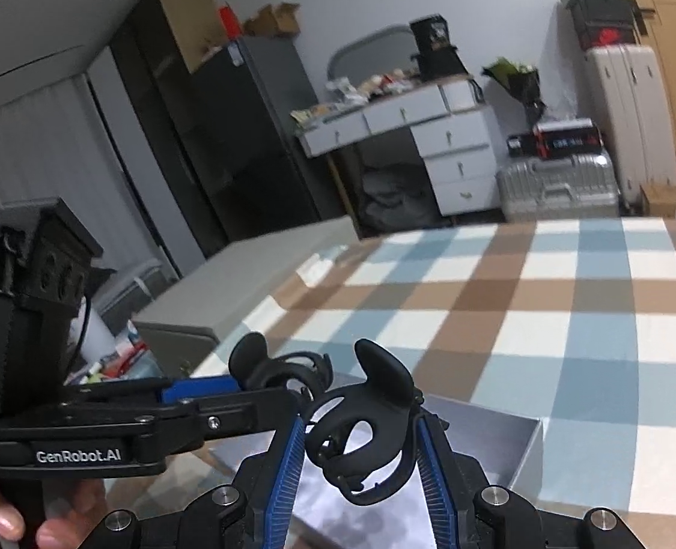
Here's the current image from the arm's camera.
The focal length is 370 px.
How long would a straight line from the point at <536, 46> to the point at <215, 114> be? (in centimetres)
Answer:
Looks like 185.5 centimetres.
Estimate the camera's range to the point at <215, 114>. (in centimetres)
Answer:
Its depth is about 207.3 centimetres.
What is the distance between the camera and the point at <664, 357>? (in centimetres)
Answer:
Somewhere near 19.3 centimetres.
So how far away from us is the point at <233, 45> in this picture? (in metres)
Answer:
I'd say 1.741 metres.
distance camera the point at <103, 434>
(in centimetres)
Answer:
It's roughly 9.5 centimetres from the lens.
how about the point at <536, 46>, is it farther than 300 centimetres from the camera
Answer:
No
